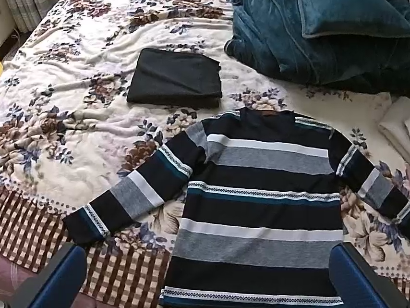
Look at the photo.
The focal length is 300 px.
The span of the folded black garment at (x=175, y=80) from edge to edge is 31.5 cm.
